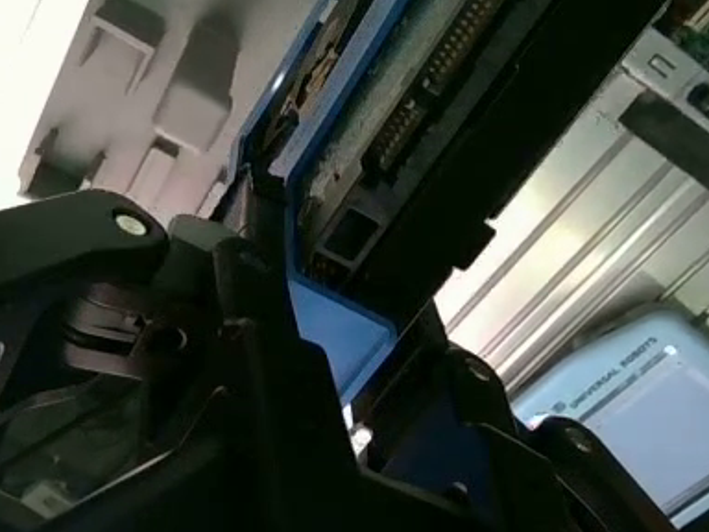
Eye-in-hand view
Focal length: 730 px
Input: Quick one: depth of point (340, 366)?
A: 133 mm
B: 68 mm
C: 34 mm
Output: A: 133 mm
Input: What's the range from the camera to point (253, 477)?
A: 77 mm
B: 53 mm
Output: A: 77 mm
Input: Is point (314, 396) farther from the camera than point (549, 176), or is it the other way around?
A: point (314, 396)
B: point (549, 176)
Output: B: point (549, 176)
